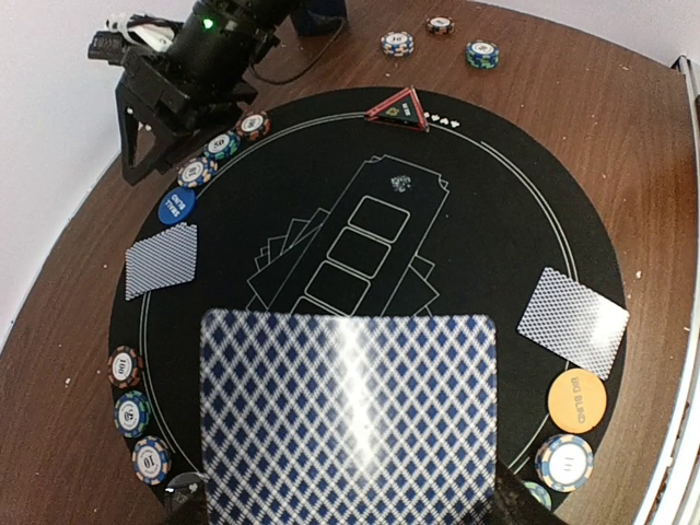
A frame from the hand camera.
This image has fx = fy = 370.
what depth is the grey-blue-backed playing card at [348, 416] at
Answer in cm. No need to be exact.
That's 7cm.
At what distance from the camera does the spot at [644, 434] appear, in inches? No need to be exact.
The depth is 8in.
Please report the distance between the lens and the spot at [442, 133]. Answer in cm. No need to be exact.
Maybe 34cm.
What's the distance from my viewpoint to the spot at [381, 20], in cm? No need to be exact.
Roughly 46cm from the viewpoint.
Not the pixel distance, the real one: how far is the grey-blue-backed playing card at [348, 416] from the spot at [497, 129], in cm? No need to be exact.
About 35cm.
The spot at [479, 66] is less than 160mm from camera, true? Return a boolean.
False
